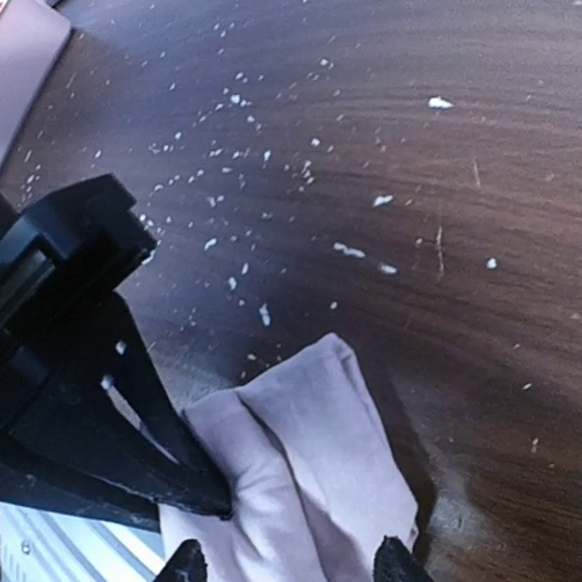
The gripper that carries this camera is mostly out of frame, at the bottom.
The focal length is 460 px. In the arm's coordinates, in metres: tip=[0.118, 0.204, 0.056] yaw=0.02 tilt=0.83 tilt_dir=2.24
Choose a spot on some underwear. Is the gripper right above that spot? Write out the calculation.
Underwear: at (318, 460)
Going straight down, the gripper lands at: (373, 520)
Gap right in the picture ~ -0.018 m
Gap up in the picture ~ 0.018 m
Picture right, in the arm's axes = (cos(yaw), sin(yaw)) = (cos(0.02), sin(0.02)) = (1.000, 0.020)
Picture up, in the arm's axes = (-sin(yaw), cos(yaw)) = (-0.020, 1.000)
Move = gap right * picture right + gap up * picture up = -0.018 * (1.000, 0.020) + 0.018 * (-0.020, 1.000) = (-0.018, 0.018) m
Goal = tip + move = (0.118, 0.204) + (-0.018, 0.018) = (0.100, 0.222) m
Distance to move = sqrt((-0.018)**2 + 0.018**2) = 0.025 m
Lined up (within 0.02 m)? 0.025 >= 0.02, so no
